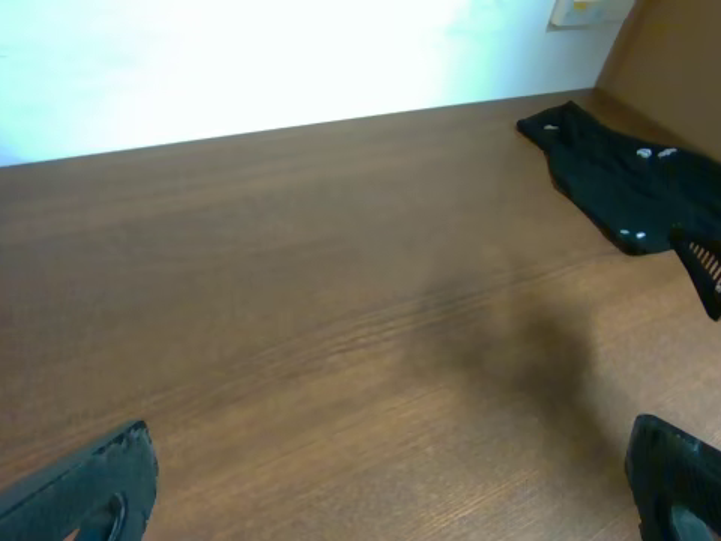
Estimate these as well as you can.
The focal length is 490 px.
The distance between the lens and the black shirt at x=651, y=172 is 78 cm.
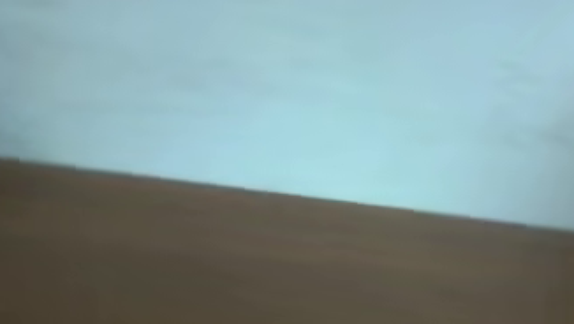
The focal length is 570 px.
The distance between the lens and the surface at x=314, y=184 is 71 cm.
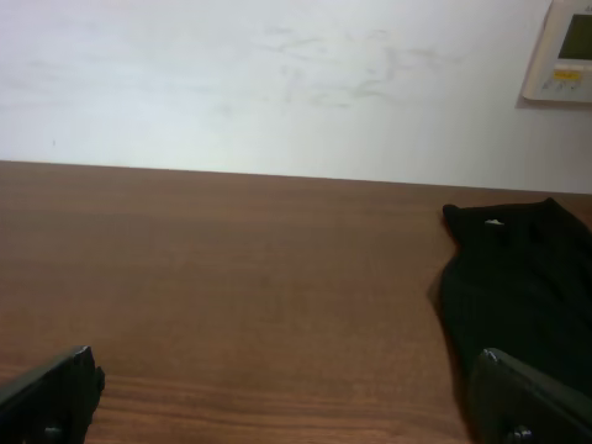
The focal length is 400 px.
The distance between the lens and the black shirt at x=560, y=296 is 39 cm.
